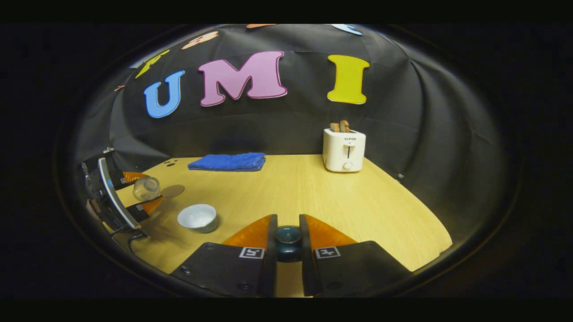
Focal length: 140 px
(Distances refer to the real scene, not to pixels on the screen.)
<question>I want to know how far pixel (339, 107) is from pixel (265, 258).</question>
<answer>558 millimetres</answer>
<question>Range to pixel (386, 187)?</question>
<answer>314 millimetres</answer>
<question>Say the depth of pixel (371, 164).</question>
<answer>477 millimetres</answer>
<question>From where this photo was taken, how far away is pixel (267, 81)?</question>
<answer>373 millimetres</answer>
<question>How far off is pixel (265, 258) from whoever took this picture?</question>
<answer>65 millimetres</answer>
<question>Quick one: pixel (288, 89) nearer the lens than pixel (319, 114)?</question>
<answer>yes</answer>
<question>How far is pixel (371, 164) away from pixel (267, 81)?</question>
<answer>549 millimetres</answer>
<question>What is the distance between the camera and pixel (339, 107)?</question>
<answer>442 millimetres</answer>
